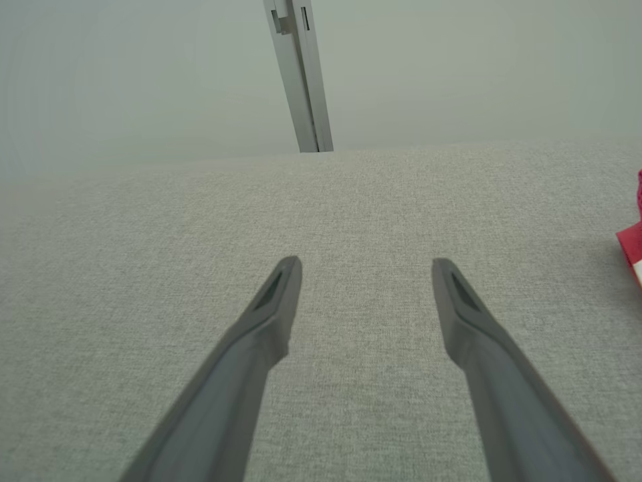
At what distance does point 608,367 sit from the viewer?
0.486 ft

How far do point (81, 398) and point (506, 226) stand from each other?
297 millimetres

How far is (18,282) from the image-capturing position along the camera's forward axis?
1.026 ft

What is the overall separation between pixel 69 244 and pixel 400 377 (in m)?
0.347

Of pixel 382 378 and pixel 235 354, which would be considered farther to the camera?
pixel 382 378

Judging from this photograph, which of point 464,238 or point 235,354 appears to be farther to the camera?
point 464,238

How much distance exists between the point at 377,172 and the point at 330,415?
24.4 cm

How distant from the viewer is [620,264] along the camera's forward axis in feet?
0.624

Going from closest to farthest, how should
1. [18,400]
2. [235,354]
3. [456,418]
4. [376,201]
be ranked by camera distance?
[235,354] < [456,418] < [18,400] < [376,201]

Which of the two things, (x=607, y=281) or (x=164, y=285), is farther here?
(x=164, y=285)

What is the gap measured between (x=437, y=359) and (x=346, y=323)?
0.056 m

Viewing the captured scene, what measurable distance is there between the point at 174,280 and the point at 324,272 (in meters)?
0.117

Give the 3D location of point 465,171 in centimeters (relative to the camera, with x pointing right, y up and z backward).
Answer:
(14.1, 6.8, -31.1)

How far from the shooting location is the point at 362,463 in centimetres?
14.3

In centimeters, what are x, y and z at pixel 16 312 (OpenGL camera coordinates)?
(-24.0, -5.7, -27.7)

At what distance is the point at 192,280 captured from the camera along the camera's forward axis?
26.0 cm

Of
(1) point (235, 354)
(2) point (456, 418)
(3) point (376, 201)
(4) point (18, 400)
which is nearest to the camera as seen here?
(1) point (235, 354)

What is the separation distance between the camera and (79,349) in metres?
0.230

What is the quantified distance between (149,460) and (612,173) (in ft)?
1.225

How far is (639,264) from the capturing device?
0.509 ft

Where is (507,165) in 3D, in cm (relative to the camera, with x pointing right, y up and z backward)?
(18.4, 7.5, -30.8)

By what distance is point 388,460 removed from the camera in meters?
0.142

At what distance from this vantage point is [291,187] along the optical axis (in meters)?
0.347
